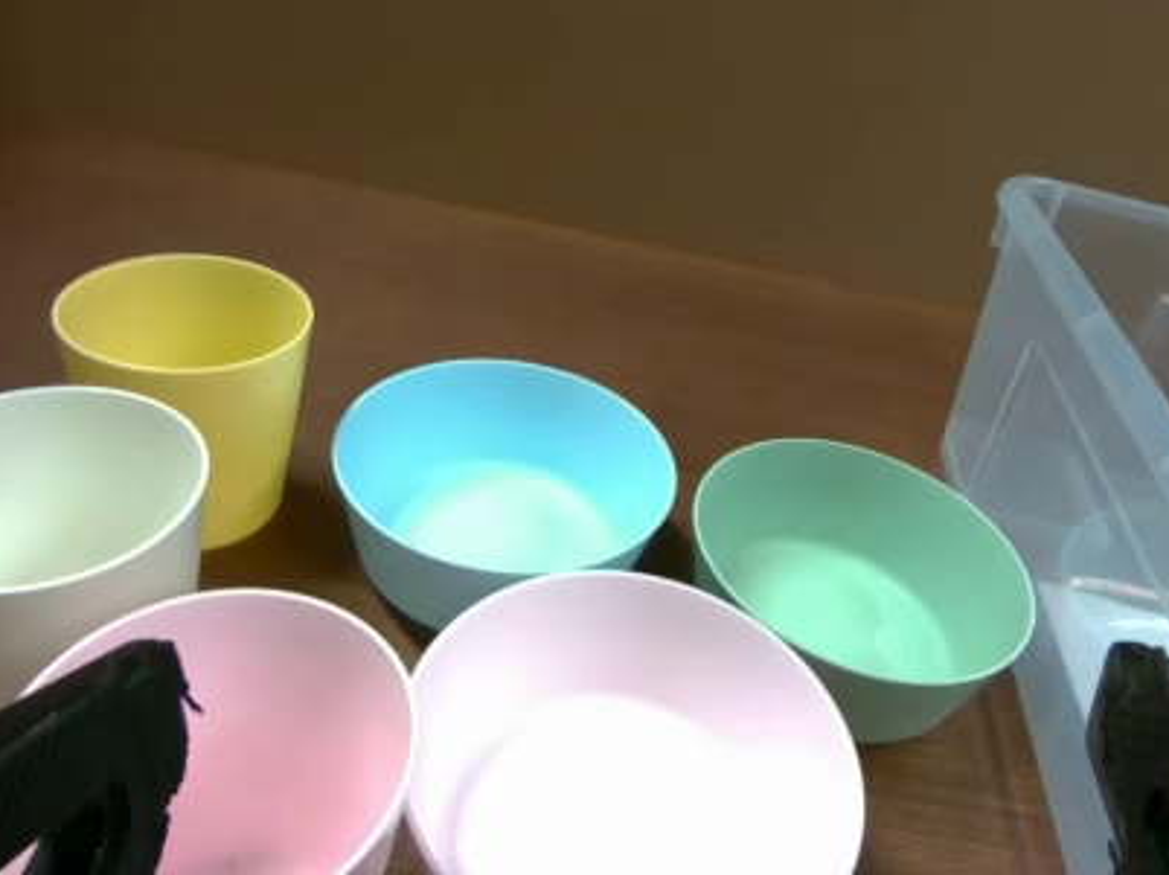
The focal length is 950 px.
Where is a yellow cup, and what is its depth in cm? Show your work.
Pixel: (181, 324)
Edge pixels: (125, 258), (286, 457)
Apparent span = √((286 − 125)² + (457 − 258)²) = 256 px
True span ≈ 8.6 cm
Depth = focal length × true span ÷ apparent span = 950 × 8.6 ÷ 256 = 31.9 cm
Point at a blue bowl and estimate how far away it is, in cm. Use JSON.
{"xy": [504, 466], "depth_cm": 38.8}
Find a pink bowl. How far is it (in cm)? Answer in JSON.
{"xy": [303, 731], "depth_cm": 21.9}
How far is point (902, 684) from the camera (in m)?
0.273
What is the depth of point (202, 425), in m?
0.285
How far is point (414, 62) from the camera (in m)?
0.582
